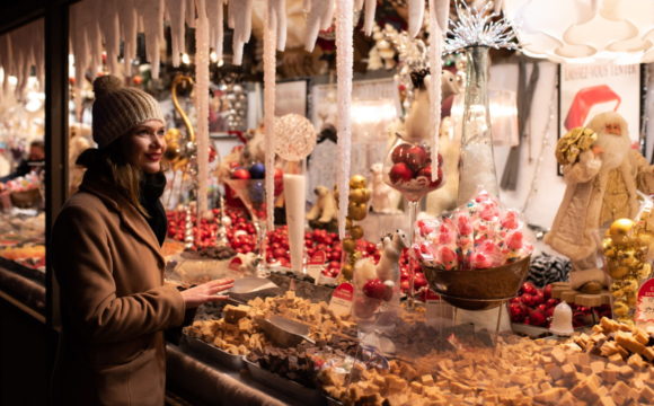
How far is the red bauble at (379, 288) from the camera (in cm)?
157.8
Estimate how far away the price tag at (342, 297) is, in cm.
167.1
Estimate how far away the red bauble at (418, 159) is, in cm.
177.7
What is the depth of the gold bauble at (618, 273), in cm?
157.0
